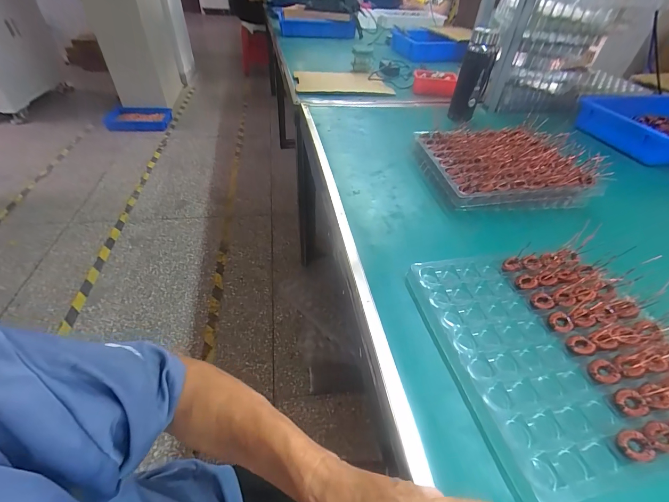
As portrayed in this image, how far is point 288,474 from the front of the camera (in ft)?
0.779

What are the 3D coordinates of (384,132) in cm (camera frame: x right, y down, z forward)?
(13.7, -32.2, 85.2)

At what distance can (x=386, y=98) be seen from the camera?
109.3 centimetres

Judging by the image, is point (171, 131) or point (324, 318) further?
point (171, 131)

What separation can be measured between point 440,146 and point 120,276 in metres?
1.322

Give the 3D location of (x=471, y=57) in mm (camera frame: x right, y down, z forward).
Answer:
(407, -577, 935)

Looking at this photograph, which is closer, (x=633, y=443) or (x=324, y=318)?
(x=633, y=443)

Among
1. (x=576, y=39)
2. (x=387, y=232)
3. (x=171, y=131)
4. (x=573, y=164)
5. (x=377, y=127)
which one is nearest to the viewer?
(x=387, y=232)

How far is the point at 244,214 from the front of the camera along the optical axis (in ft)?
5.640

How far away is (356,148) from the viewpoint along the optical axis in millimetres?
772

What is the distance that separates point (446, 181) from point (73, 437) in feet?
2.101

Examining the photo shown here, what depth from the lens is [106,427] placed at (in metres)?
0.235

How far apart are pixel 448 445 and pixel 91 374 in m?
0.313

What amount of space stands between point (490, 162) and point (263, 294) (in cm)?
97.9

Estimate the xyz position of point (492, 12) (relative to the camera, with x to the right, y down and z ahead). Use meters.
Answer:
(0.559, -0.840, 1.106)

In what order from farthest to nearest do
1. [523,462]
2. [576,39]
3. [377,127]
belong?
[576,39] → [377,127] → [523,462]

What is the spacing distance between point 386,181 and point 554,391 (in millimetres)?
470

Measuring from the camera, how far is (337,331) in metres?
0.957

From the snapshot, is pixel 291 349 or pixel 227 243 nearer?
pixel 291 349

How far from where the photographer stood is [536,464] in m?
0.289

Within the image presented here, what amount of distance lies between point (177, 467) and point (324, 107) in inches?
36.63

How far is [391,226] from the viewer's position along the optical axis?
55.6 cm

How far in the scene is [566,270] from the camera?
0.463m
